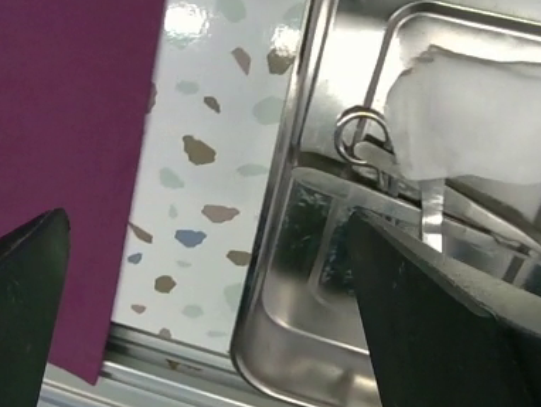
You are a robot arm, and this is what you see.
| the steel tray located at column 293, row 233 fingertip range | 15.8 cm |
